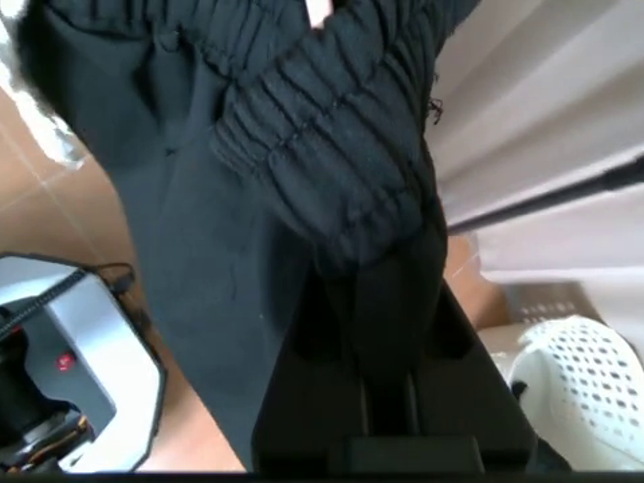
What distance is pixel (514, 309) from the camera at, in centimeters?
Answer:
127.8 cm
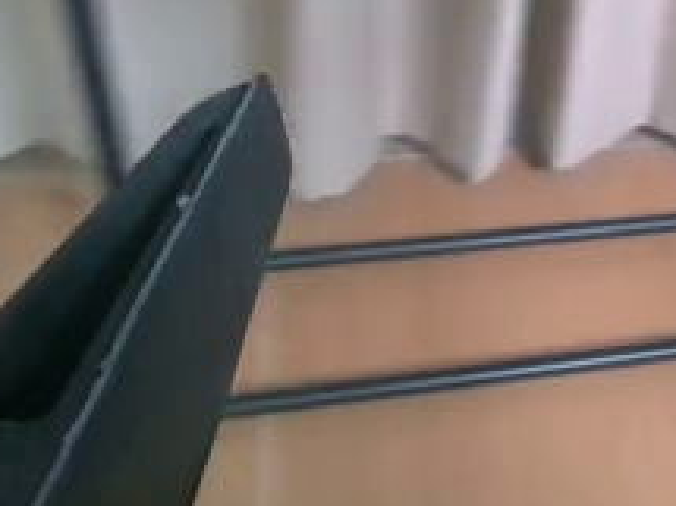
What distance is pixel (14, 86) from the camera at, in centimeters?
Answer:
111.6 cm
